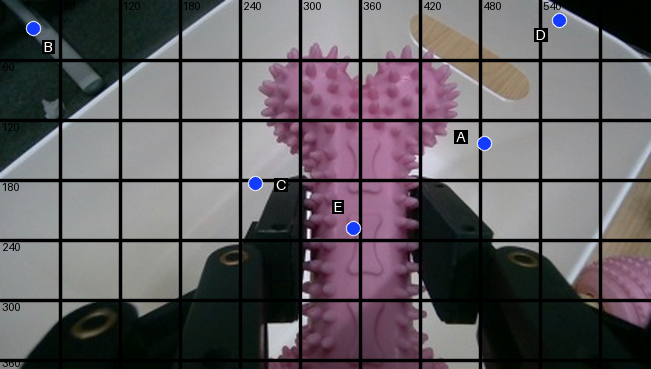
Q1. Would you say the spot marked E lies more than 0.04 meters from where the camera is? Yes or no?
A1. yes

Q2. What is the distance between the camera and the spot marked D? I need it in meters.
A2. 0.149

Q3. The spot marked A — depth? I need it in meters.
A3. 0.238

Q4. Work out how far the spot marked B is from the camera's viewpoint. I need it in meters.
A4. 1.166

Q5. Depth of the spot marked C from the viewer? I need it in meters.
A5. 0.269

